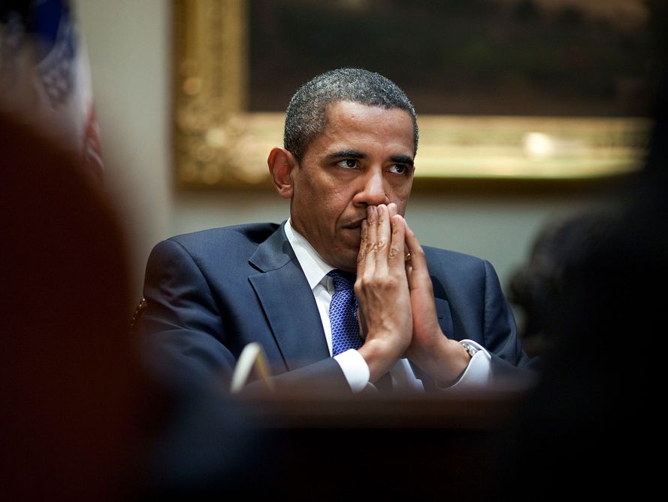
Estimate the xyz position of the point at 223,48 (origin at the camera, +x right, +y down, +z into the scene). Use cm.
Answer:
(-60, -110, 907)

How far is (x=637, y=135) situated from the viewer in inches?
67.4

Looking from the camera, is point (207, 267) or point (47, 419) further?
point (207, 267)

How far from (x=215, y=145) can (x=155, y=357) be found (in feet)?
21.4

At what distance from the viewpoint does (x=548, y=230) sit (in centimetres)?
886

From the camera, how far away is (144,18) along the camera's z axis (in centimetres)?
891

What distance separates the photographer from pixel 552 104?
9518mm

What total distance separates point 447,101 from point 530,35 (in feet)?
2.05

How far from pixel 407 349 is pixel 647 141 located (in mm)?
3224

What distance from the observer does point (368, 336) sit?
473 cm

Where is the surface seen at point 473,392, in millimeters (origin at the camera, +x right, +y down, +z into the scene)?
(159, 162, 1911)

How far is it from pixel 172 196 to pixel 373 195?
394 cm

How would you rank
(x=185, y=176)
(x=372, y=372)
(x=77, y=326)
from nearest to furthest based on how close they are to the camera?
(x=77, y=326)
(x=372, y=372)
(x=185, y=176)

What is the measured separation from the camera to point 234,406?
5.75 ft

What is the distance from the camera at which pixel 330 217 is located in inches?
208

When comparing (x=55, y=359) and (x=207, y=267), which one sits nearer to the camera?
(x=55, y=359)

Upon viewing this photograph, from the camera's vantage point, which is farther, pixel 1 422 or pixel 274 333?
pixel 274 333

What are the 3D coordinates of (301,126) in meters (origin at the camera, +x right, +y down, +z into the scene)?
(-0.11, -0.41, 5.46)

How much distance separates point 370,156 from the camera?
5228 mm

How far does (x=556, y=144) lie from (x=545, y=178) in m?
0.21

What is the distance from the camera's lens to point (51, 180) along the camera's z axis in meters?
1.22

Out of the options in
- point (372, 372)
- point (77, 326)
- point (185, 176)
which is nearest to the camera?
point (77, 326)

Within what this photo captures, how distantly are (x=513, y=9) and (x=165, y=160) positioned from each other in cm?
216
